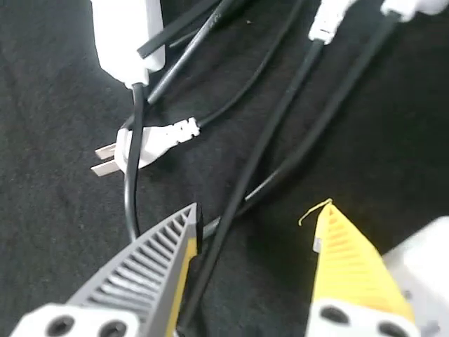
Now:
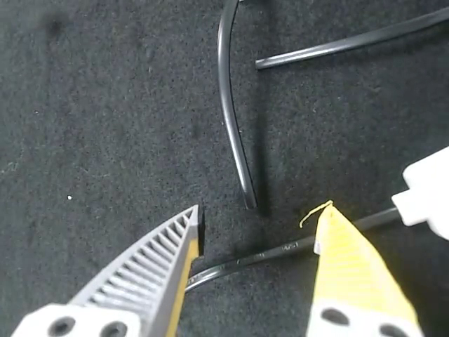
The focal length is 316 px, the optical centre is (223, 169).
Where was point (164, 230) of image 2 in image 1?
on the gripper
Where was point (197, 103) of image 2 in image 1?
hidden
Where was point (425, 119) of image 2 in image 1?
hidden
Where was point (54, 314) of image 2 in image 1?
on the gripper
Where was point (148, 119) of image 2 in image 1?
hidden
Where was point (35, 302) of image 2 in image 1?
out of view
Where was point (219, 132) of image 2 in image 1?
hidden
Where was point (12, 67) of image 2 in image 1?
out of view
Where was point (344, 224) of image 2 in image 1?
on the gripper
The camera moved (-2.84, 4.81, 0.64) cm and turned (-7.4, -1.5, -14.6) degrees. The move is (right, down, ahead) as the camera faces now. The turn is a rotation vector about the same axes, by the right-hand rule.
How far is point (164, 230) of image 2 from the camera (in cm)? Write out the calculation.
In image 1: it moves with the camera, so can't triangulate
Depth by eye ≈ 11.2 cm
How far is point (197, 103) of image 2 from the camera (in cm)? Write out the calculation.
In image 1: hidden, so can't triangulate
Depth by eye ≈ 15.9 cm
